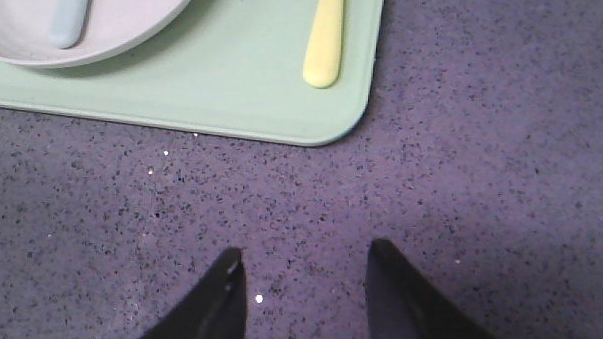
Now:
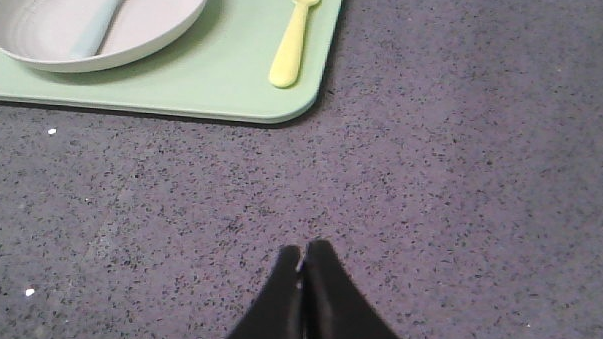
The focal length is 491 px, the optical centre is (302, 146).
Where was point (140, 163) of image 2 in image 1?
[159, 196]
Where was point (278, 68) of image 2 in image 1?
[314, 59]
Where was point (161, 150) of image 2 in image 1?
[181, 177]
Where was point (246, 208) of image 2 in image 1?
[289, 263]
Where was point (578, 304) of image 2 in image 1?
out of view
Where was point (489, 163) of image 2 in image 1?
[578, 206]
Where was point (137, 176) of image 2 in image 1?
[157, 215]
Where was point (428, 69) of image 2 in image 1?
[503, 56]
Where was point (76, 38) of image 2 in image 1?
[54, 3]
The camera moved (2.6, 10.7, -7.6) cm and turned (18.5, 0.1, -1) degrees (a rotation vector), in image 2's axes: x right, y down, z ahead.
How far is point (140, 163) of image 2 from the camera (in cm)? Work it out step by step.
Same point in image 1: (159, 196)
Lens distortion: small
Corrected for the turn = (159, 196) rotated by (-18.5, -0.1, 1) degrees = (143, 365)
Shift in y = 365 - 163 = 202 px
Pixels from centre = 365 - 146 = 219 px
Depth = (focal length * move down - pixels from centre * move ahead) / shift = (491 * 10.7 - 219 * (-7.6)) / 202 = (5253.7 - (-1664.4)) / 202 = 6918.1 / 202 = 34.2 cm
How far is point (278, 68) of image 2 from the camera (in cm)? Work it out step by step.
Same point in image 1: (314, 59)
Lens distortion: small
Corrected for the turn = (314, 59) rotated by (-18.5, -0.1, 1) degrees = (313, 219)
Shift in y = 219 - 68 = 151 px
Pixels from centre = 219 - 146 = 73 px
Depth = (focal length * move down - pixels from centre * move ahead) / shift = (491 * 10.7 - 73 * (-7.6)) / 151 = (5253.7 - (-554.8)) / 151 = 5808.5 / 151 = 38.5 cm
